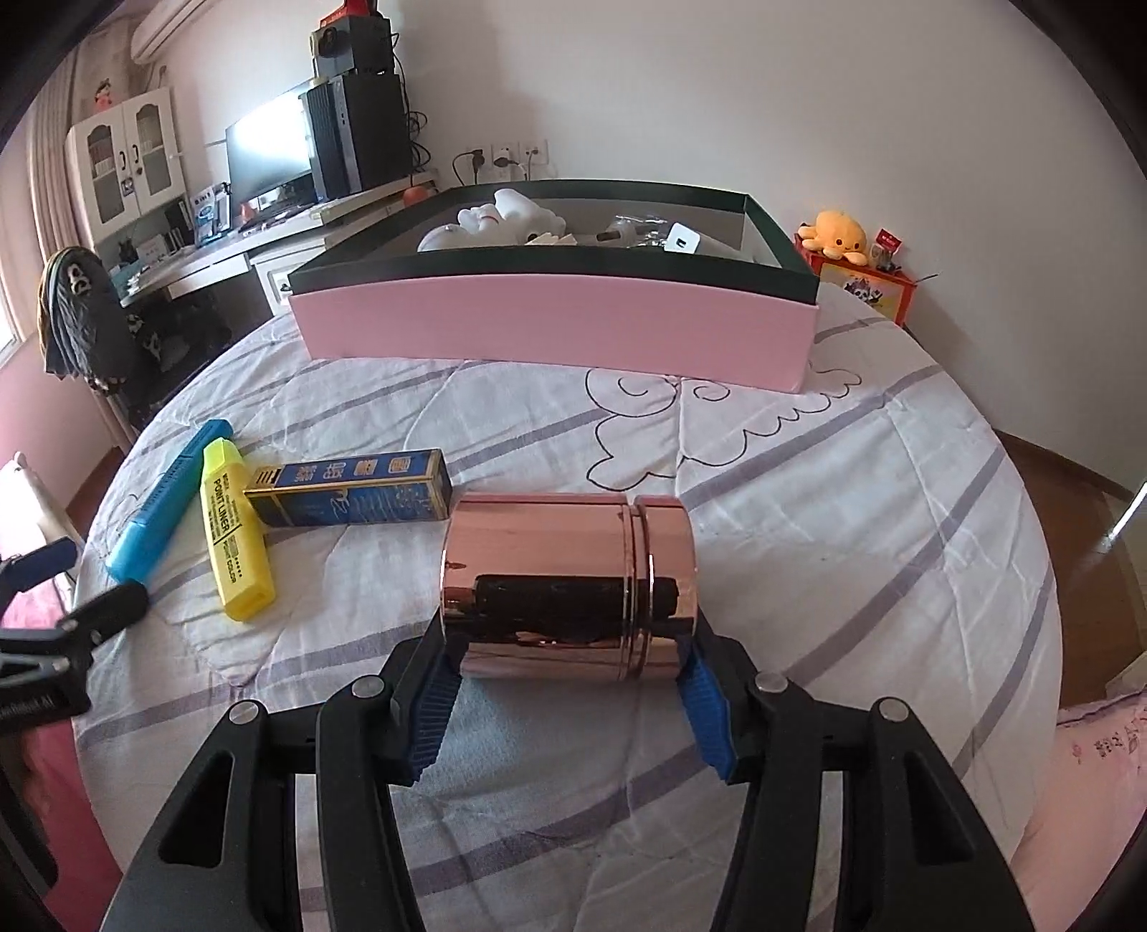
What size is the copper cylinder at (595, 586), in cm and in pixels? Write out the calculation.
Physical size ≈ 5.2 cm
Edge pixels: (441, 586), (696, 587)
Size in pixels = √((696 - 441)² + (587 - 586)²) = 255 px
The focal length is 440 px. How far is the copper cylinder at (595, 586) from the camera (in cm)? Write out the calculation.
Depth = focal length · physical size / size in pixels = 440 · 5.2 / 255 = 9.0 cm
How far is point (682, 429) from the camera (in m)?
0.166
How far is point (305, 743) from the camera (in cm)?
6.1
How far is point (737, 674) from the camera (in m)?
0.079
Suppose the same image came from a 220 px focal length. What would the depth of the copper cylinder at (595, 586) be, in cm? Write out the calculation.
Depth = focal length · physical size / size in pixels = 220 · 5.2 / 255 = 4.5 cm
